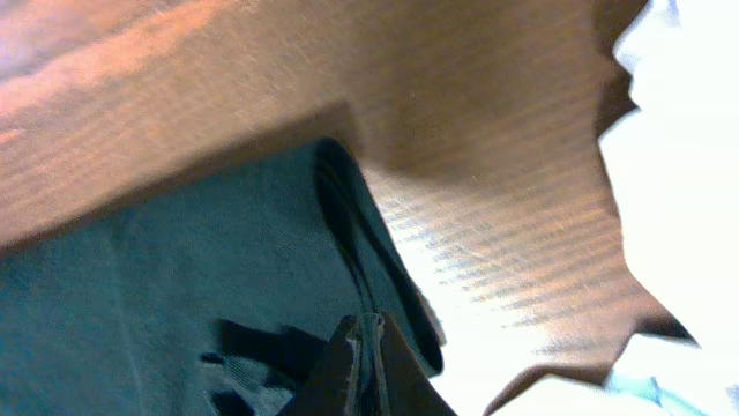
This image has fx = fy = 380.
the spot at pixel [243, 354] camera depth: 16.7 centimetres
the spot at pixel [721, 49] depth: 9.7 centimetres
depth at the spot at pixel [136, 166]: 16.4 centimetres
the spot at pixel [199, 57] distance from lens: 14.9 centimetres
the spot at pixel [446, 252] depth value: 14.8 centimetres
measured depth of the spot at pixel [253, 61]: 14.5 centimetres
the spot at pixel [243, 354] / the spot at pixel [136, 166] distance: 9.6 centimetres
